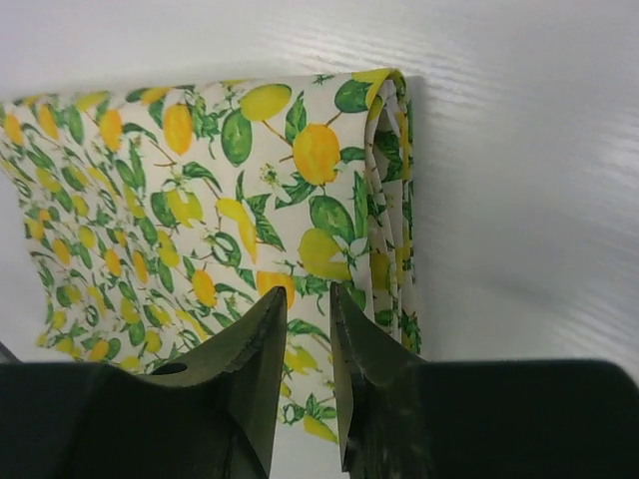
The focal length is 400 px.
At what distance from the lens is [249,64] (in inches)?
8.08

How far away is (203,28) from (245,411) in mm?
207

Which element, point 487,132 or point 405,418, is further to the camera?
point 487,132

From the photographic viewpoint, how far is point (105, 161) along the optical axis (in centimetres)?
23.7

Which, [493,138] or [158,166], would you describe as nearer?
[493,138]

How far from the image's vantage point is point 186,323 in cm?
25.7

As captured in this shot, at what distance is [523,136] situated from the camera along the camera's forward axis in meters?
0.152

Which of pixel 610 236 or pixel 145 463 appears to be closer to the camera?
pixel 145 463

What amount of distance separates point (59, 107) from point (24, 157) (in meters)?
0.080

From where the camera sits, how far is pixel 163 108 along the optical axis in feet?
0.656

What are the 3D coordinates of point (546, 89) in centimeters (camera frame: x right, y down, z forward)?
(8.3, -5.6, 14.4)

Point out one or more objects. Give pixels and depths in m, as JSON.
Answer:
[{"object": "folded layers", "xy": [200, 180], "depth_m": 0.194}]

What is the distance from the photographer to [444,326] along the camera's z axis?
19.1 centimetres

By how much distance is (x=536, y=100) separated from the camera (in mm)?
147

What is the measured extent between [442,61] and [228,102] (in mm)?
94

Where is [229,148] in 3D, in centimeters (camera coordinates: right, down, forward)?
(-4.2, -4.3, 17.8)

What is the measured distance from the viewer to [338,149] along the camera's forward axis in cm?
15.0

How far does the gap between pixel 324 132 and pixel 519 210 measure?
0.085 m
